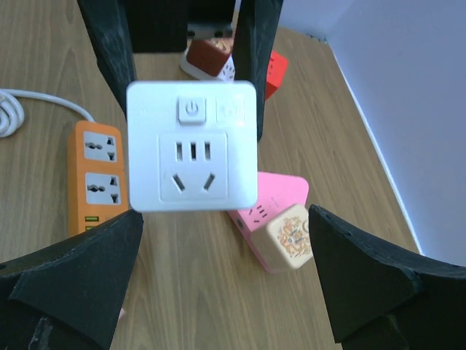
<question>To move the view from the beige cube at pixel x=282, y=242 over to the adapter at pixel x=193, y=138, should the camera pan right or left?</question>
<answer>left</answer>
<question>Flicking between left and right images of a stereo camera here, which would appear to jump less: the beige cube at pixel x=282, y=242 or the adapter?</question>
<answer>the beige cube</answer>
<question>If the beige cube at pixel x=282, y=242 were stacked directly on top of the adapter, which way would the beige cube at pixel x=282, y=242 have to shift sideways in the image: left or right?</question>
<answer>left</answer>
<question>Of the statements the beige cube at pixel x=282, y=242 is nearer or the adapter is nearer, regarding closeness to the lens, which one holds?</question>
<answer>the adapter is nearer</answer>
